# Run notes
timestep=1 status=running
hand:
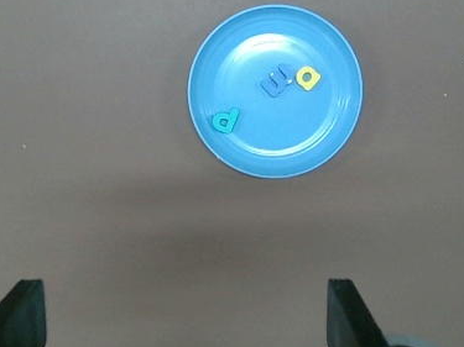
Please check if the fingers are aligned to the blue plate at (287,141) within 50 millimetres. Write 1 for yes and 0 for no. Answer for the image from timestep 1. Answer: 0
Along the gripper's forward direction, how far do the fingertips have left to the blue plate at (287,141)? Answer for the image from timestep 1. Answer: 400 millimetres
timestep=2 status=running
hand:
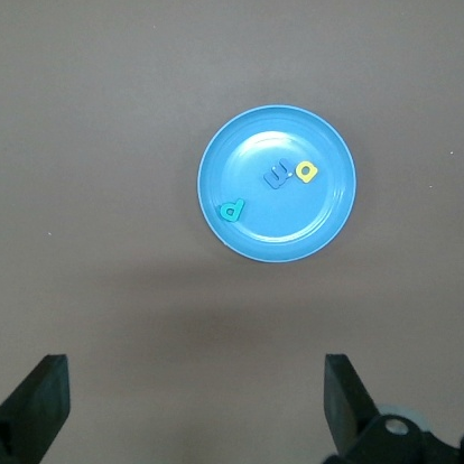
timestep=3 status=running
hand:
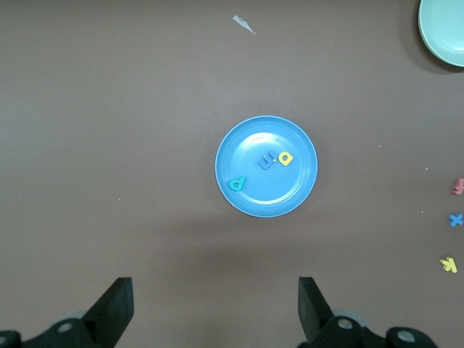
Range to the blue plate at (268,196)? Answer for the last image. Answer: 564 millimetres
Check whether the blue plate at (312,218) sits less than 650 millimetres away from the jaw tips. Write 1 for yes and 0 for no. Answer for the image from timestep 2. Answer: 1
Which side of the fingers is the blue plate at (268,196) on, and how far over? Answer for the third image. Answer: 78 millimetres to the right
